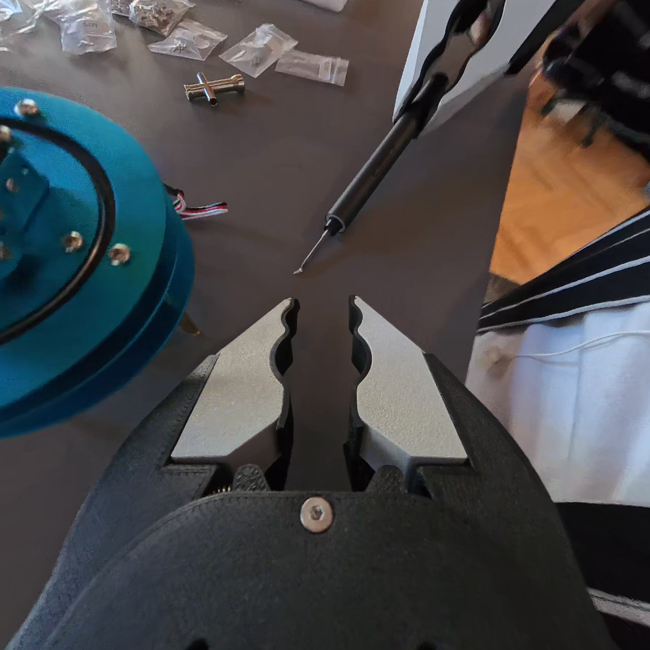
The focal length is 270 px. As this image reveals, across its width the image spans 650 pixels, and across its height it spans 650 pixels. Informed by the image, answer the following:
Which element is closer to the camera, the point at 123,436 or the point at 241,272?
the point at 123,436

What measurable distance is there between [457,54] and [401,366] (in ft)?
1.22

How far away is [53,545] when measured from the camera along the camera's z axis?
116 millimetres

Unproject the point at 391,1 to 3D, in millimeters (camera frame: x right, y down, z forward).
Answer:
(75, -365, 307)

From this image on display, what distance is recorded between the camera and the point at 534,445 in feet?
0.51

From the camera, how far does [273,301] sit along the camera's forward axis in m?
0.17

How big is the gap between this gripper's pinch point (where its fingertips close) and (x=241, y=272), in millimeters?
57

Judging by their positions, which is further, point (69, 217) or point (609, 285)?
point (609, 285)

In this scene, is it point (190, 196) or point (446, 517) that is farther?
point (190, 196)

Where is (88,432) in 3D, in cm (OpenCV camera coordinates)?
(-11.4, 5.2, 13.1)

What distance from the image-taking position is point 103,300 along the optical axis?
7.9 centimetres

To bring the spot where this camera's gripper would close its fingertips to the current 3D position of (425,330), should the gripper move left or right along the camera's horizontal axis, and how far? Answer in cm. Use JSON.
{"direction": "right", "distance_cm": 6.4}

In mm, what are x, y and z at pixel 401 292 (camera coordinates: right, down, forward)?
(51, -22, 181)

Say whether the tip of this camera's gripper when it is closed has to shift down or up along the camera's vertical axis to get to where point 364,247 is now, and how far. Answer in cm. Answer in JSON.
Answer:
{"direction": "up", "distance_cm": 3.9}

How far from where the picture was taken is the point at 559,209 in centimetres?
173.0

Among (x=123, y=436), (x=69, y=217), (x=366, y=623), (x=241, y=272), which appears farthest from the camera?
(x=241, y=272)

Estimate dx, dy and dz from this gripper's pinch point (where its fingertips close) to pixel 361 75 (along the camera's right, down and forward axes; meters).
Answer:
(0.034, -0.219, 0.102)

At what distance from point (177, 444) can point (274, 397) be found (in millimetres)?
26

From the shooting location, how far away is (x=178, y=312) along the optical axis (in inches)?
4.26

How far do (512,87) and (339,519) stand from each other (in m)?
0.41

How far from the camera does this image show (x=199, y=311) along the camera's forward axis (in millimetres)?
159

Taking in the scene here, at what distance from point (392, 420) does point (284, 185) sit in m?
0.18

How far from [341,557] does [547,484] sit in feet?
0.53

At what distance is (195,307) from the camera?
15.9cm

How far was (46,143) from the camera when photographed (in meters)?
0.09

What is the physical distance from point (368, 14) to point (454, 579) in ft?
1.47

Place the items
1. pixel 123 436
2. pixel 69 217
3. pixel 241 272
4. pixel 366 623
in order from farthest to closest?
pixel 241 272
pixel 123 436
pixel 69 217
pixel 366 623
